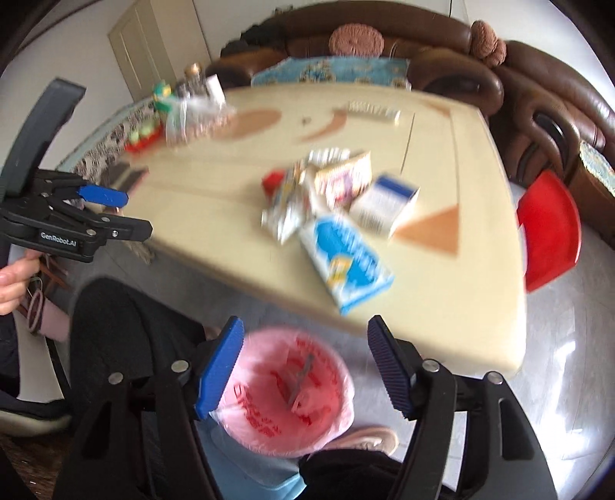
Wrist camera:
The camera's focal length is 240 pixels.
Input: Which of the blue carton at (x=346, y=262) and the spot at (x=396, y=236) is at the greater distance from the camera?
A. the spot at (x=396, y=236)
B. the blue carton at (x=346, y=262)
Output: A.
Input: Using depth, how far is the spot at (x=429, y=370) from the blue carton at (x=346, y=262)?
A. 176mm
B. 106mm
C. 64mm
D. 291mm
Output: A.
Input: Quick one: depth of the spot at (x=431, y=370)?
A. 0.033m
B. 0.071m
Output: B.
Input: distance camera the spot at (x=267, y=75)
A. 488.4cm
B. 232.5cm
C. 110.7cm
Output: C.
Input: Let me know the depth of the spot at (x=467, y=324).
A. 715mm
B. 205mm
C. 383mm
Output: B.
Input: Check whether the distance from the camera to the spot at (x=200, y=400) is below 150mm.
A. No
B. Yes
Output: B.
